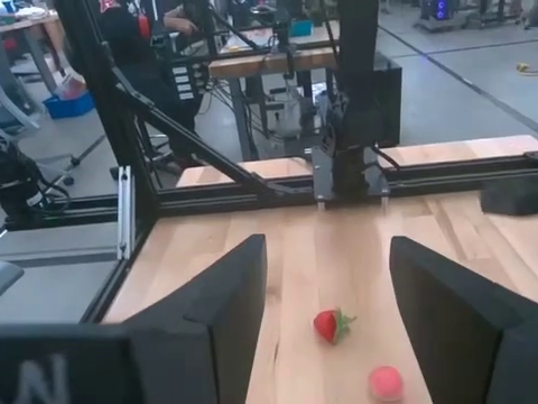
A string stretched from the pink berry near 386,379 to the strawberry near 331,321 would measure 8 centimetres.
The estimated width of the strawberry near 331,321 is 4 centimetres.
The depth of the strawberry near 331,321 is 40 centimetres.
